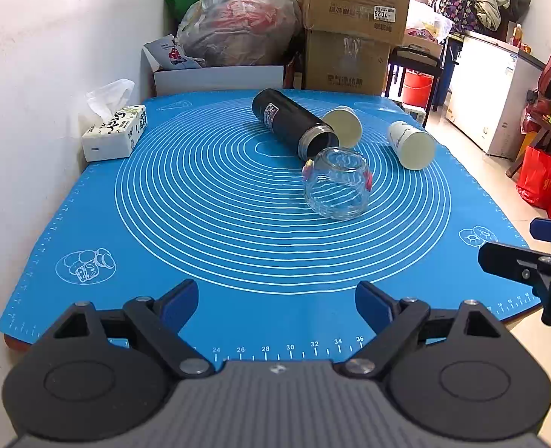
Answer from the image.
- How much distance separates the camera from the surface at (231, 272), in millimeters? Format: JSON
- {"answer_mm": 264}
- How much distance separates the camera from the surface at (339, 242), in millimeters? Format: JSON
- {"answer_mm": 297}
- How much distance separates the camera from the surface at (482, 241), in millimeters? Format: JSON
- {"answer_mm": 298}
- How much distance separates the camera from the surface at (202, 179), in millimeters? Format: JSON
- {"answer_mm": 377}
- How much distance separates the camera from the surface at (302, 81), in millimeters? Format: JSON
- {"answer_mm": 769}
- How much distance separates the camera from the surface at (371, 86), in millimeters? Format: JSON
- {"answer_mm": 736}
